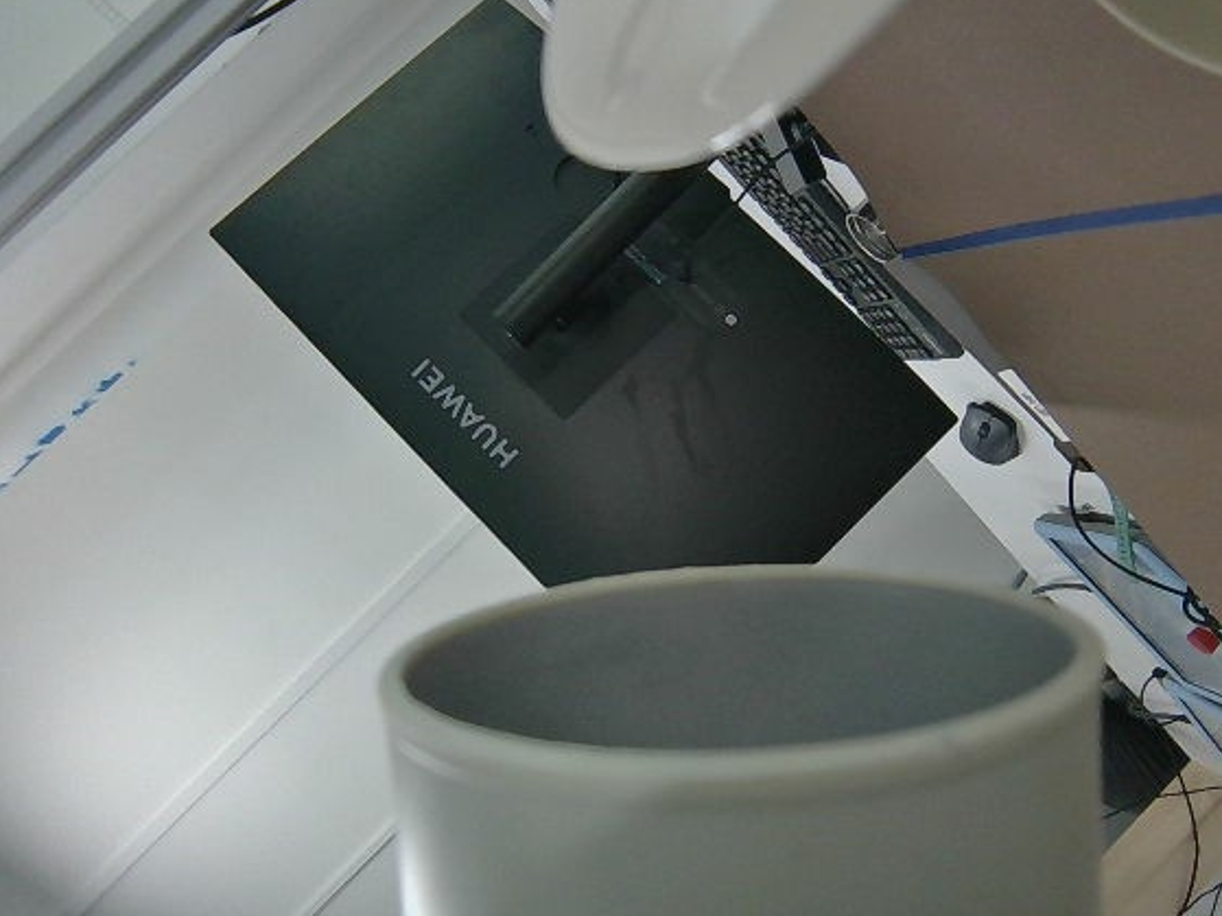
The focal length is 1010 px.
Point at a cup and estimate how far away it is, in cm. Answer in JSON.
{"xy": [713, 777], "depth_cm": 8.5}
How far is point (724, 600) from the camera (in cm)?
15.3
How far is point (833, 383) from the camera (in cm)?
77.2
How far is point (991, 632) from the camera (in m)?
0.14
